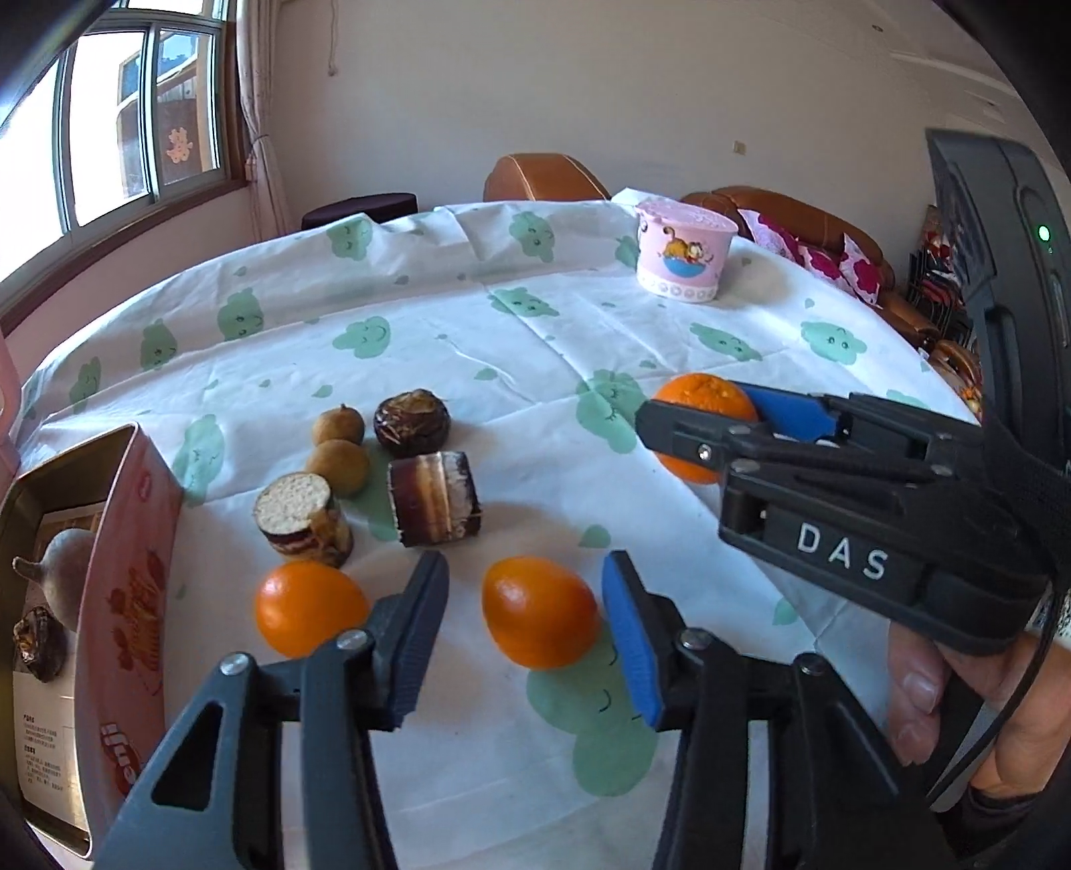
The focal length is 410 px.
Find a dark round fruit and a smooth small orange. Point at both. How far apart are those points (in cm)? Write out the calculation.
Dark round fruit: pixel (410, 422), depth ≈ 18.0 cm
Smooth small orange: pixel (539, 613), depth ≈ 10.9 cm
Difference across the image ≈ 8.2 cm
Depth difference = 18.0 − 10.9 = 7.1 cm
Straight-line distance = √(difference across the image² + depth difference²) = √(8.2² + 7.1²) = 10.8 cm
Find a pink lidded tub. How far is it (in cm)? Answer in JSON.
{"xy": [683, 251], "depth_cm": 31.5}
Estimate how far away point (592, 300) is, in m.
0.331
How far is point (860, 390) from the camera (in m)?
0.253
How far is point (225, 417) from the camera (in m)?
0.202
